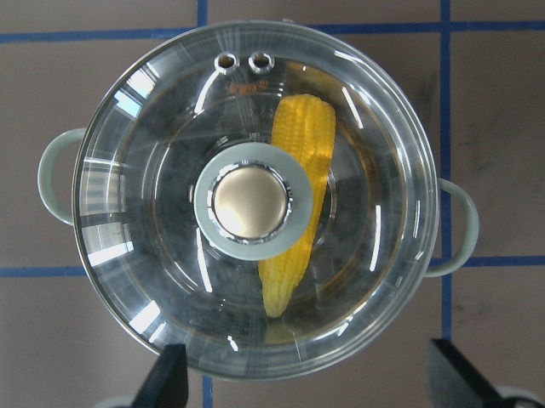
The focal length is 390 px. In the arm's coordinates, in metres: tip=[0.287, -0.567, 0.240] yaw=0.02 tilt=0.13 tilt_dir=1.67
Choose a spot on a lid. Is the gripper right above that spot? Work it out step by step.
Lid: pixel (150, 146)
Where the gripper would land: (292, 283)
Offset right in the picture ~ -0.105 m
Offset up in the picture ~ 0.108 m
Picture right, in the arm's axes = (cos(yaw), sin(yaw)) = (cos(0.02), sin(0.02)) = (1.000, 0.020)
Picture up, in the arm's axes = (-sin(yaw), cos(yaw)) = (-0.020, 1.000)
Move = offset right * picture right + offset up * picture up = -0.105 * (1.000, 0.020) + 0.108 * (-0.020, 1.000) = (-0.107, 0.106) m
Goal = tip + move = (0.287, -0.567) + (-0.107, 0.106) = (0.180, -0.461) m
Distance to move = sqrt((-0.107)**2 + 0.106**2) = 0.151 m
Lined up (within 0.02 m)? 0.151 >= 0.02, so no
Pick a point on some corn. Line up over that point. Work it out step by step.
Corn: pixel (303, 127)
Where the gripper would land: (292, 283)
Offset right in the picture ~ 0.010 m
Offset up in the picture ~ 0.121 m
Picture right, in the arm's axes = (cos(yaw), sin(yaw)) = (cos(0.02), sin(0.02)) = (1.000, 0.020)
Picture up, in the arm's axes = (-sin(yaw), cos(yaw)) = (-0.020, 1.000)
Move = offset right * picture right + offset up * picture up = 0.010 * (1.000, 0.020) + 0.121 * (-0.020, 1.000) = (0.008, 0.121) m
Goal = tip + move = (0.287, -0.567) + (0.008, 0.121) = (0.295, -0.446) m
Distance to move = sqrt(0.008**2 + 0.121**2) = 0.121 m
Lined up to begin with (within 0.02 m)? 0.121 >= 0.02, so no
